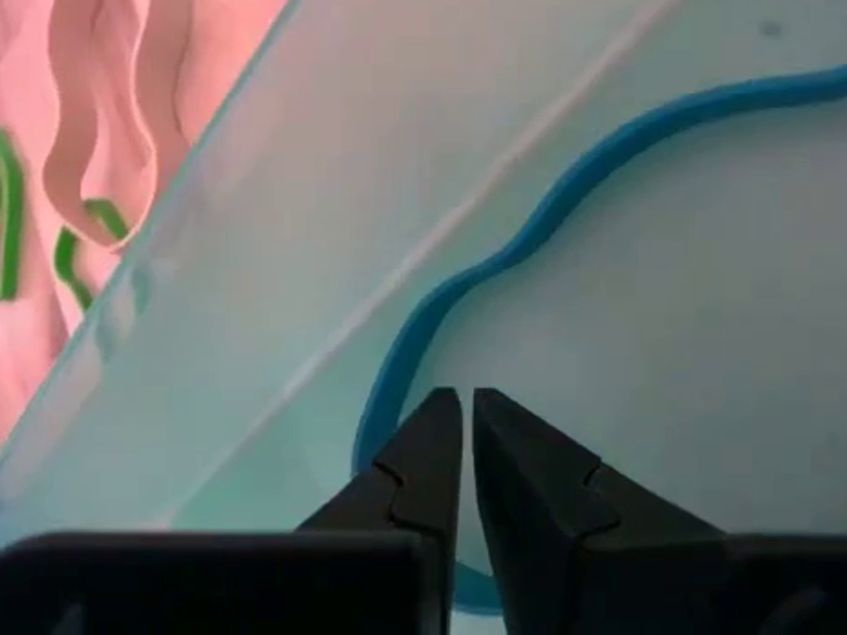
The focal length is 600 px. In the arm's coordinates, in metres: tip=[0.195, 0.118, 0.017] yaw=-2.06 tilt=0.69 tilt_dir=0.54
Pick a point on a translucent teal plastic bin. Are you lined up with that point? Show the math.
Translucent teal plastic bin: pixel (736, 326)
Spot straight below the gripper: (519, 392)
Error right in the picture ≈ 0.042 m
Error up in the picture ≈ 0.015 m
Picture right, in the arm's axes = (cos(yaw), sin(yaw)) = (cos(-2.06), sin(-2.06)) = (-0.470, -0.883)
Picture up, in the arm's axes = (-sin(yaw), cos(yaw)) = (0.883, -0.470)
Move = error right · picture right + error up · picture up = 0.042 · (-0.470, -0.883) + 0.015 · (0.883, -0.470) = (-0.006, -0.044) m
New position = tip + move = (0.195, 0.118) + (-0.006, -0.044) = (0.189, 0.074) m
Distance to move = √((-0.006)² + (-0.044)²) = 0.044 m
Lined up (within 0.02 m)? 0.044 ≥ 0.02, so no
